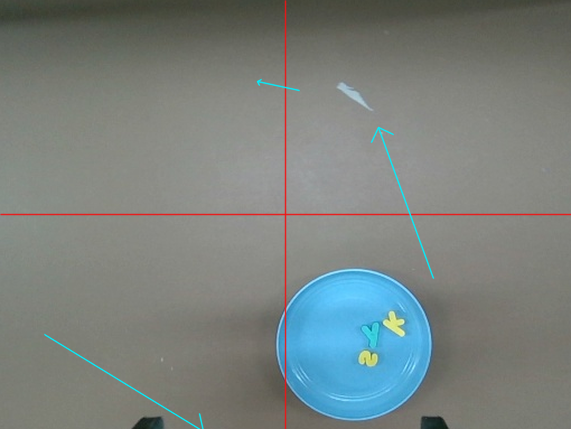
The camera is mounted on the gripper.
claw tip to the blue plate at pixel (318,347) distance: 16.1in
